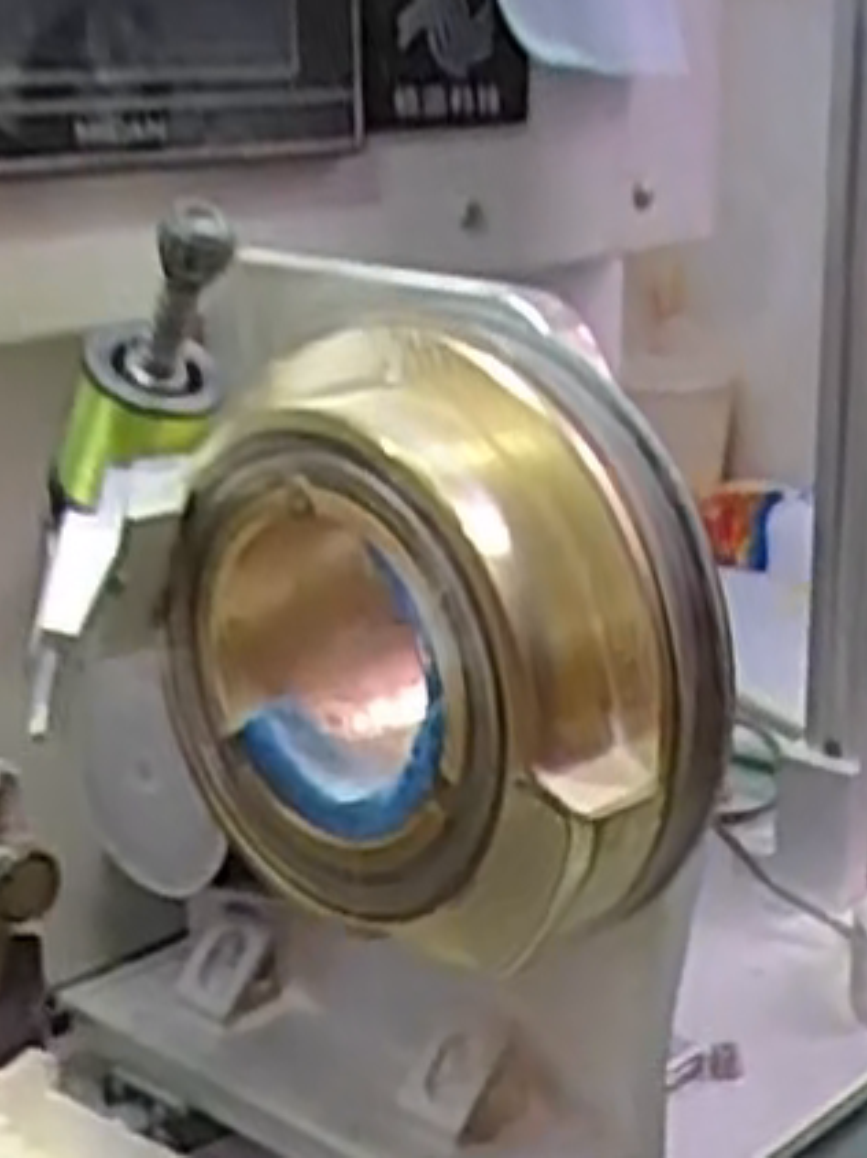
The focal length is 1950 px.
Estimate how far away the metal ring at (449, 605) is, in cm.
35.3
